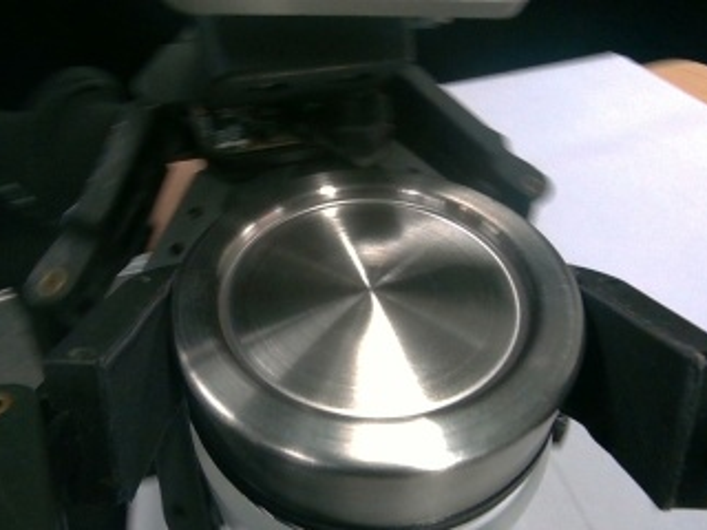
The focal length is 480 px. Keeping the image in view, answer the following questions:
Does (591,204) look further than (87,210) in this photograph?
Yes

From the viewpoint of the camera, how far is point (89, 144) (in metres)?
0.216

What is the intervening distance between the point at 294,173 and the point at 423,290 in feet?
0.197

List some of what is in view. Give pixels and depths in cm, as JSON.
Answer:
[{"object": "white jar", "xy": [244, 486], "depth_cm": 6.8}, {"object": "lid", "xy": [376, 303], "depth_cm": 7.6}]

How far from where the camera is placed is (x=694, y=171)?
1.276 feet

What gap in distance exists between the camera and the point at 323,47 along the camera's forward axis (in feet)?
0.322

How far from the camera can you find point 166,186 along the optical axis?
0.128 meters

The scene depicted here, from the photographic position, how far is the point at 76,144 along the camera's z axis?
217mm

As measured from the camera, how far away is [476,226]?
0.288 feet

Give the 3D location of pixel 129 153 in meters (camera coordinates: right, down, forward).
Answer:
(-0.053, -0.027, 0.111)

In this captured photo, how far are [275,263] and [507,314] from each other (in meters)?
0.038

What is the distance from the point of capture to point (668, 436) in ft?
0.230

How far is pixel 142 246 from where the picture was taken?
0.403 ft

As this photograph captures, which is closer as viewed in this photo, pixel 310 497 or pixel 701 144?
pixel 310 497

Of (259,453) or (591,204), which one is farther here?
(591,204)

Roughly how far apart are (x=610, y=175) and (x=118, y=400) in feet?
1.353

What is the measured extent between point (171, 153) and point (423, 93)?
70 mm

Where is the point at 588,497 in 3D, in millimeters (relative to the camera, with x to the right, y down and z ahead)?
(105, 105, 221)
